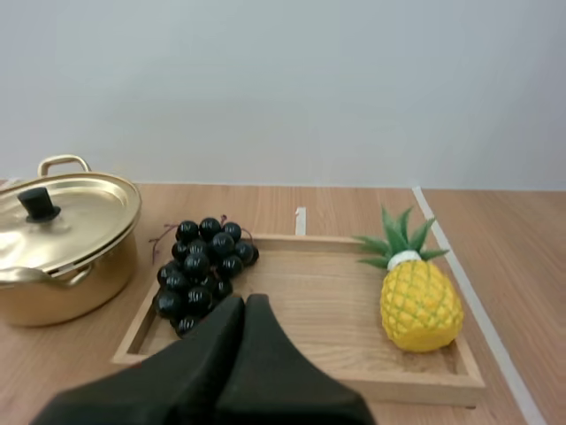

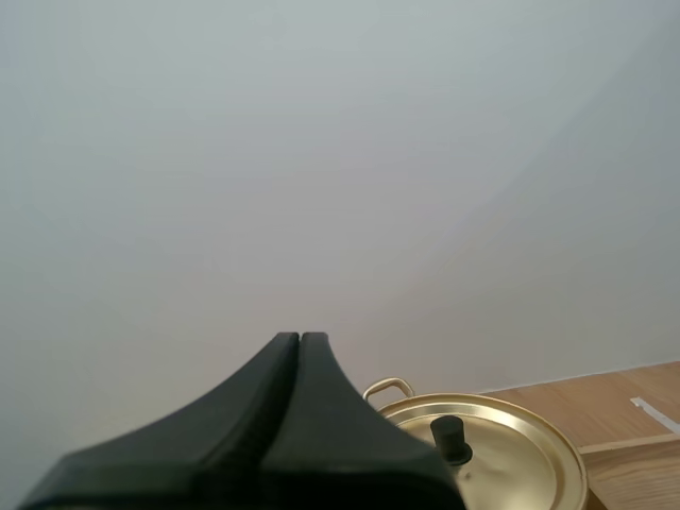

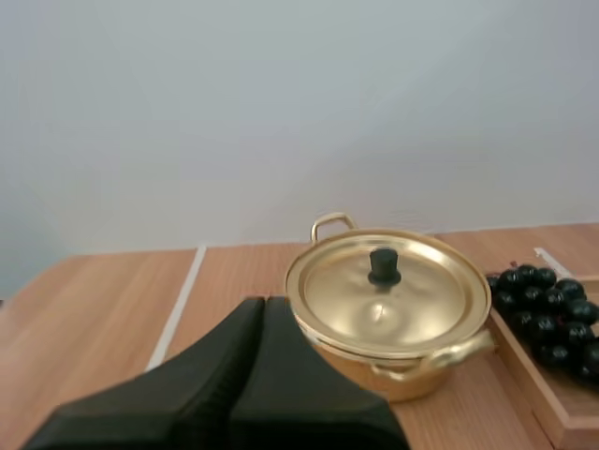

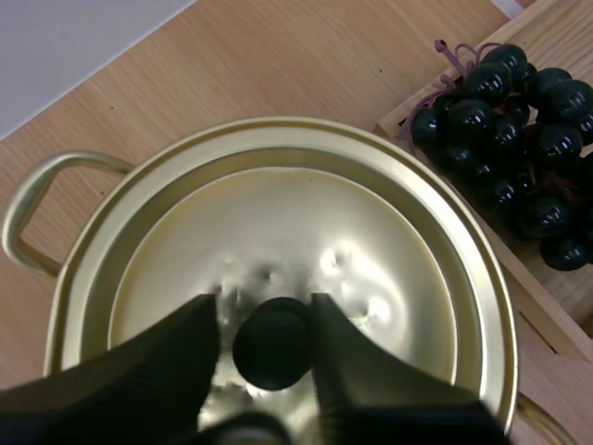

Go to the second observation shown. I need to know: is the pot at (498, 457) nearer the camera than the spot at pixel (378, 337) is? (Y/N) Y.
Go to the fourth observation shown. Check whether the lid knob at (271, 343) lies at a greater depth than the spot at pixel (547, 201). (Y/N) N.
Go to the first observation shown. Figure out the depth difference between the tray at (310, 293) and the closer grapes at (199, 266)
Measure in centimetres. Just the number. 4.4
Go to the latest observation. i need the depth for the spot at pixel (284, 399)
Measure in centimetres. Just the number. 12.0
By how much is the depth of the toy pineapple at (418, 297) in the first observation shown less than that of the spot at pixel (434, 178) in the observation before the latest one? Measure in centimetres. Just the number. 24.4
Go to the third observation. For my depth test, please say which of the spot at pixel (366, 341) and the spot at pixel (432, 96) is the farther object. spot at pixel (432, 96)
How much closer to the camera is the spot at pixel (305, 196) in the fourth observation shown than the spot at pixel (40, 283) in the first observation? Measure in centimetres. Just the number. 9.7
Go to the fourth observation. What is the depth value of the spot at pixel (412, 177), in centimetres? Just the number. 14.1
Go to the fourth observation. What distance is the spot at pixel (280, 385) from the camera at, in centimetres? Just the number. 10.6
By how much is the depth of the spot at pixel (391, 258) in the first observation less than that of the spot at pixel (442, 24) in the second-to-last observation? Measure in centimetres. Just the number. 10.1
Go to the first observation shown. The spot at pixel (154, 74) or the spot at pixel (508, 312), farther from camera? spot at pixel (154, 74)
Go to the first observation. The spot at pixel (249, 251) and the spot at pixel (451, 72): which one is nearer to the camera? spot at pixel (249, 251)
